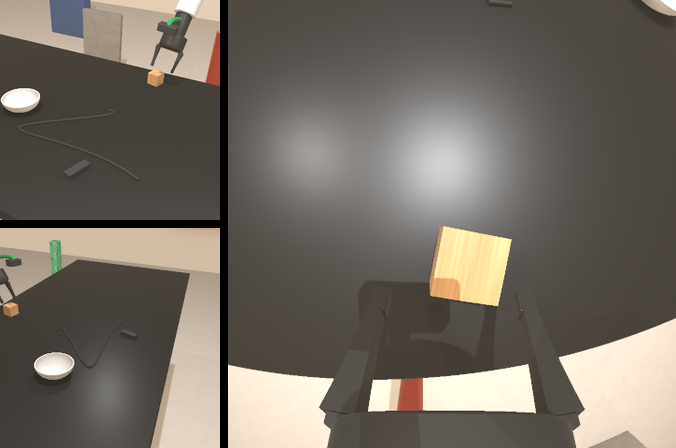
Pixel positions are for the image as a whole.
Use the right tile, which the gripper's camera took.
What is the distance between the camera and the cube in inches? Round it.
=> ~6 in
